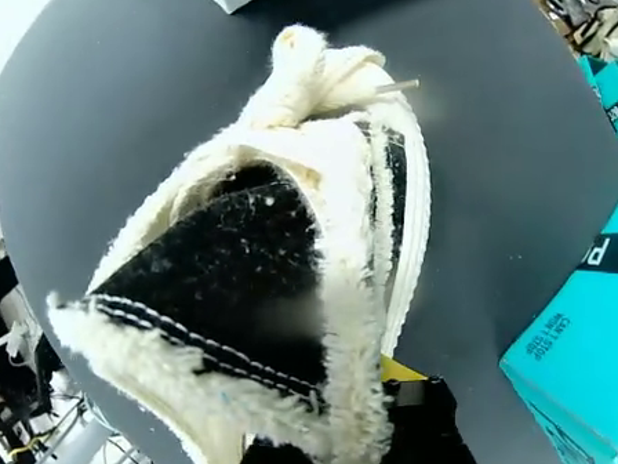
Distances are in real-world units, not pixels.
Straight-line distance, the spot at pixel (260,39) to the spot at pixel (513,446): 497 millimetres.
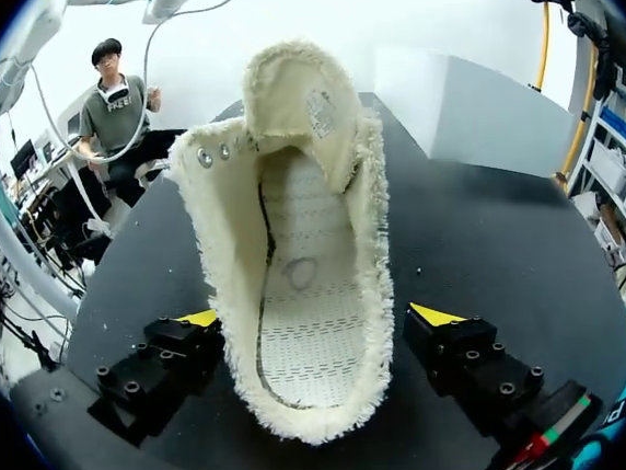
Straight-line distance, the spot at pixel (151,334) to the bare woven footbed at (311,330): 84 millimetres.
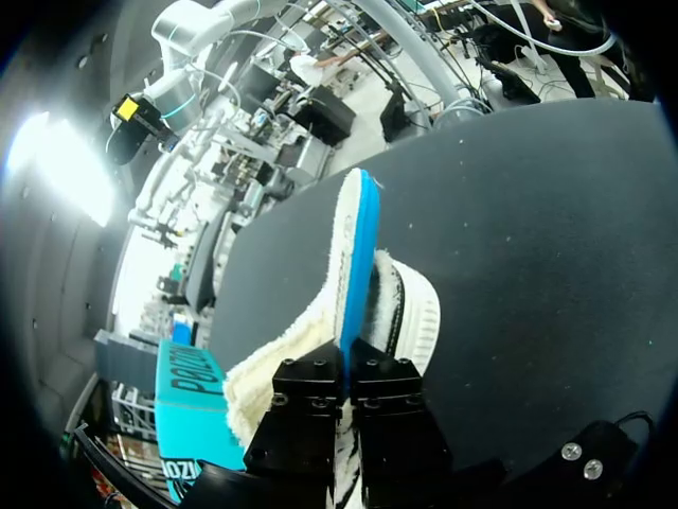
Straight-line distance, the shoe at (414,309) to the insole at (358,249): 61 millimetres.
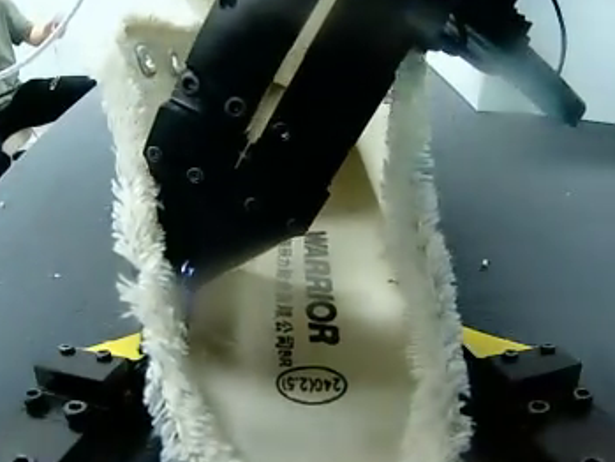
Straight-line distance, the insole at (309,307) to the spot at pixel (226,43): 85 millimetres.
